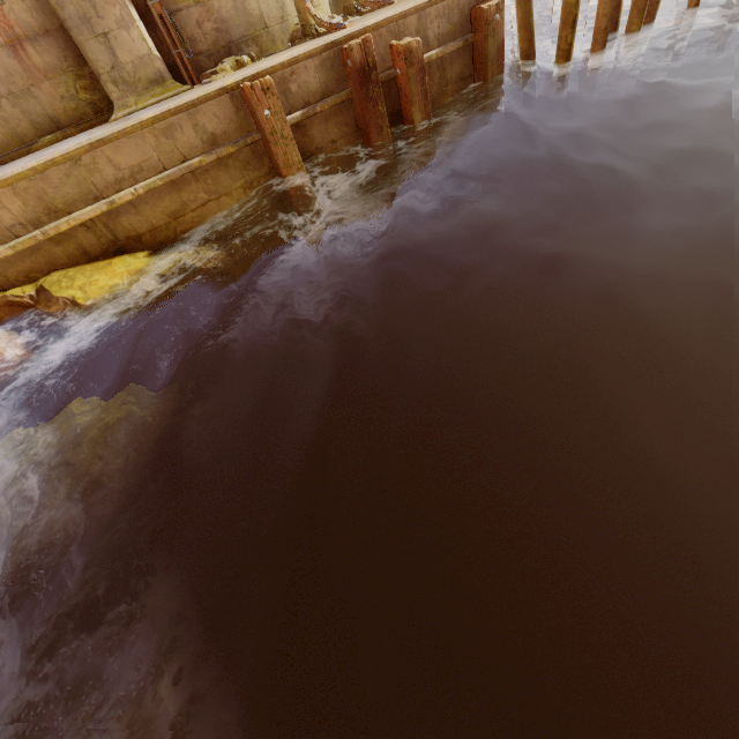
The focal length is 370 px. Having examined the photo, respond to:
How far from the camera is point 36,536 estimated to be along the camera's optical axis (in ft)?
10.5

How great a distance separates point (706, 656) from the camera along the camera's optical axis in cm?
202

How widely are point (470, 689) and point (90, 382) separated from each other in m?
6.07

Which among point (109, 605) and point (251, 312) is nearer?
point (109, 605)

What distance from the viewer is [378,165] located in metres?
6.70

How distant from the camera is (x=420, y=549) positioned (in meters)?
2.77

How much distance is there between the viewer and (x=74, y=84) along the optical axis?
6.27 meters

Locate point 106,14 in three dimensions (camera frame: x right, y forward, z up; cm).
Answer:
(-421, 592, 569)

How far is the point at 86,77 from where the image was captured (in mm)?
6297

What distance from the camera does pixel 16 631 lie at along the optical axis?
2.93 m

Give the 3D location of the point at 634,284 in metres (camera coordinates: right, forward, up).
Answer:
(2.86, 3.98, 0.92)

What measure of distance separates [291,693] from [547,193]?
264 inches

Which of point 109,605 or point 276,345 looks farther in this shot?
point 276,345

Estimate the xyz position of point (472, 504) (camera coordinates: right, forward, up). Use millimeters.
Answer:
(808, 2889, -1052)

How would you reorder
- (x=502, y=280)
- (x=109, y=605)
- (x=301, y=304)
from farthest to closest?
(x=301, y=304) > (x=502, y=280) > (x=109, y=605)

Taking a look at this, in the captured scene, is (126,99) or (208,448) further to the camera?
(126,99)

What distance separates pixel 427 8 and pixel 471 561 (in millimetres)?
8147

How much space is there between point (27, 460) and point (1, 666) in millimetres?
1753

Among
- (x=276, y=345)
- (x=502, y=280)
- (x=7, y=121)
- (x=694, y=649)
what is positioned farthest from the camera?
(x=7, y=121)

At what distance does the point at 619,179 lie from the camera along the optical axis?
545cm

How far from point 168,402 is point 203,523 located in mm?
1464

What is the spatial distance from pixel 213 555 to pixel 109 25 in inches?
324

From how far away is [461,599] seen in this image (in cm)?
249
